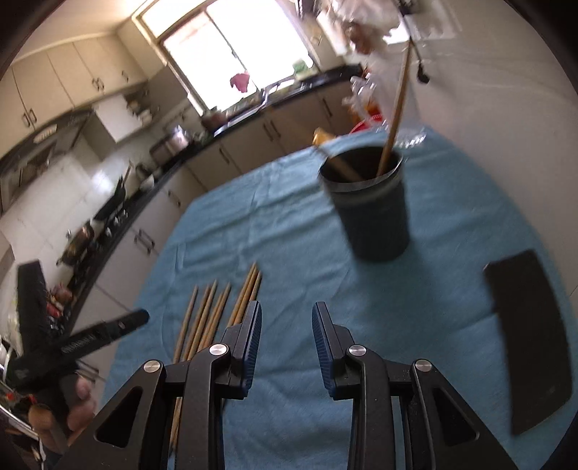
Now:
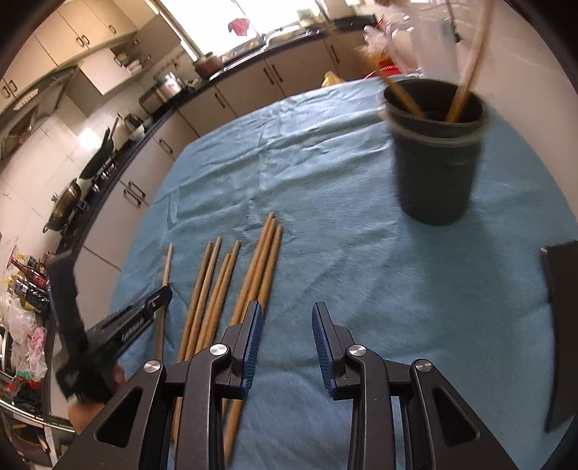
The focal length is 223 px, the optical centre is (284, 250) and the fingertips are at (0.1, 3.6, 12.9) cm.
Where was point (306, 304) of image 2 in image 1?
[274, 330]
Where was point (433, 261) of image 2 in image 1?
[373, 292]
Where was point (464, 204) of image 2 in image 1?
[406, 241]
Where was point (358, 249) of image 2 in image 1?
[315, 286]
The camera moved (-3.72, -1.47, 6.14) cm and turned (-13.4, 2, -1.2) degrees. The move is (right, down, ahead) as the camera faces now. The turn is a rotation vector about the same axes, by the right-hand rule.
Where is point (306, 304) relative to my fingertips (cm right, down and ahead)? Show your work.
Match in image 1: (274, 330)
Lens distortion: small
Corrected for the turn = (274, 330) rotated by (13.4, -2, 1.2) degrees = (266, 275)
Disparity in x = 266 - 306 = -40 px
Pixels from centre = 266 - 284 = -18 px
Depth = (focal length * move right - pixels from centre * move ahead) / disparity = (223 * (-3.72) - (-18) * 6.14) / (-40) = (-829.56 - (-110.52)) / (-40) = -719.04 / (-40) = 18.0 cm
Right of the camera = (x - centre x) * depth / focal length = (306 - 284) * 18.0 / 223 = 1.8 cm
Down from the camera = (y - centre y) * depth / focal length = (304 - 250) * 18.0 / 223 = 4.4 cm
From the fingertips = (right, down, depth) - fingertips = (1.8, 4.4, 18.0) - (0.1, 3.6, 12.9) = (1.7, 0.8, 5.1) cm
If I closed now, would that point be between the fingertips? no
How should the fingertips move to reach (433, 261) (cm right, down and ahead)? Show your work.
Match in image 1: (373, 292)
Lens distortion: too large to triangulate
Depth ≈ 14.4 cm
Right of the camera ≈ 11.5 cm
Down from the camera ≈ 0.9 cm
From the fingertips = (right, down, depth) - fingertips = (11.5, 0.9, 14.4) - (0.1, 3.6, 12.9) = (11.4, -2.7, 1.5) cm
If I closed now, would that point be between the fingertips? no
